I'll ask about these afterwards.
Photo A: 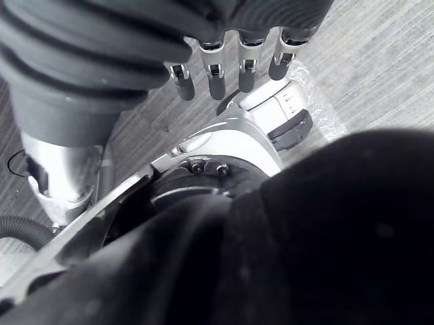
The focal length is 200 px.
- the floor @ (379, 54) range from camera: 547 millimetres
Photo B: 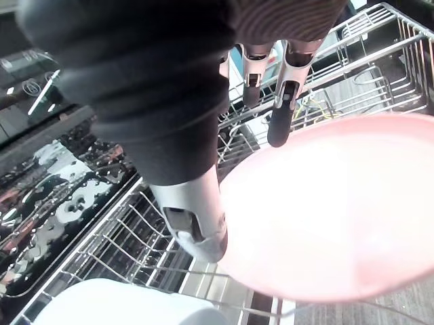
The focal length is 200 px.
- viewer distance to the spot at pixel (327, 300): 95 millimetres
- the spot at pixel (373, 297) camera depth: 88 millimetres
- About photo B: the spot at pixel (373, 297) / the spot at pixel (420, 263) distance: 24 millimetres
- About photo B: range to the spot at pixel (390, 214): 112 millimetres
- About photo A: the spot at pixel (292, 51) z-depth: 123 millimetres
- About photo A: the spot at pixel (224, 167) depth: 114 millimetres
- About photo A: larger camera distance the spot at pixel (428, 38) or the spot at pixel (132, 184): the spot at pixel (428, 38)
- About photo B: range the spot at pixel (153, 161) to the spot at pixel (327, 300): 101 millimetres
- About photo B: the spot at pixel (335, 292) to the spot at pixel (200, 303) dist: 63 millimetres
